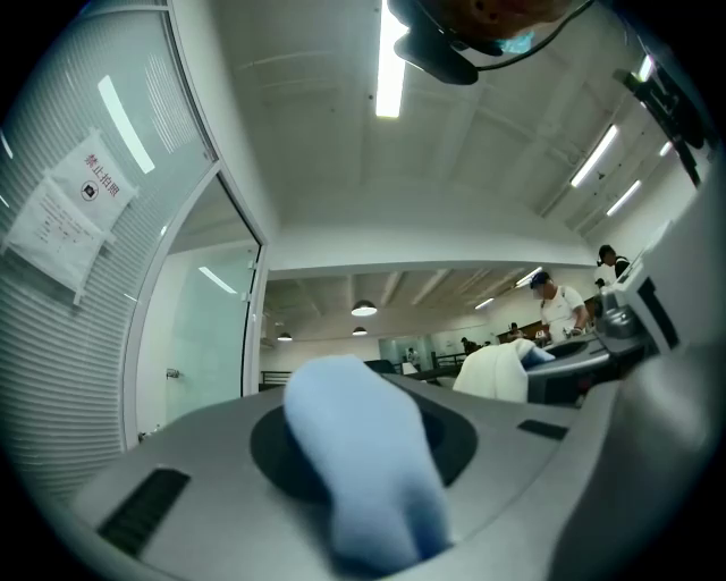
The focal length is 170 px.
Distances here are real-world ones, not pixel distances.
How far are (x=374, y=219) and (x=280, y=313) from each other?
6267 mm

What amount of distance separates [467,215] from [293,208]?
2.667 m

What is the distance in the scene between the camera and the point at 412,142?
1974 millimetres

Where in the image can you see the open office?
(558, 310)

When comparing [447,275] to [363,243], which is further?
[447,275]

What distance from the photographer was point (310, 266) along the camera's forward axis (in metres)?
1.774

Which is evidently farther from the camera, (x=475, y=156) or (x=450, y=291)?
(x=450, y=291)

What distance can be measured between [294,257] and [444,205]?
2.333 meters

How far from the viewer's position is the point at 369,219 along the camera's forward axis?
7.004ft

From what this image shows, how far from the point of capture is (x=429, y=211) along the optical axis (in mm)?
2296

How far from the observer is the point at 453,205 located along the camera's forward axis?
2.419 m

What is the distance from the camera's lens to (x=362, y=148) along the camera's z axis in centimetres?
191.1

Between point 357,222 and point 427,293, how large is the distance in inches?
206.36

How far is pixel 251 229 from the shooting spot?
1.383 meters

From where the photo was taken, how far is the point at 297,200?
224.4 centimetres

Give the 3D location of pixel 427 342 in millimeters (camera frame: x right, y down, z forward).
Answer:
(3066, 2455, 7522)

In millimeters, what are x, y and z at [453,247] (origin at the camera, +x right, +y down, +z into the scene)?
(1179, -537, 2017)

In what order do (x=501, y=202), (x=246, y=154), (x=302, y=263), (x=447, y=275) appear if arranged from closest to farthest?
(x=246, y=154) < (x=302, y=263) < (x=501, y=202) < (x=447, y=275)
